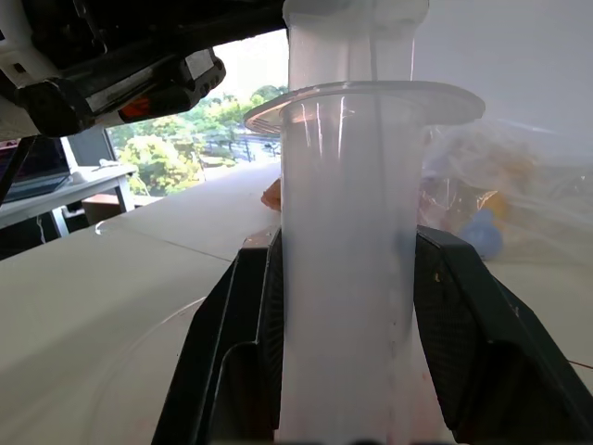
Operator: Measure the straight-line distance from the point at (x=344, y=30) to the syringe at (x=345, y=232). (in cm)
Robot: 4.5 cm
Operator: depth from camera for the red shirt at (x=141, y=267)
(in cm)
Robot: I don't see any red shirt in this image.
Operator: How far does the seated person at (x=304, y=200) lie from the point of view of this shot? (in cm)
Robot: The camera can't see the seated person from here.
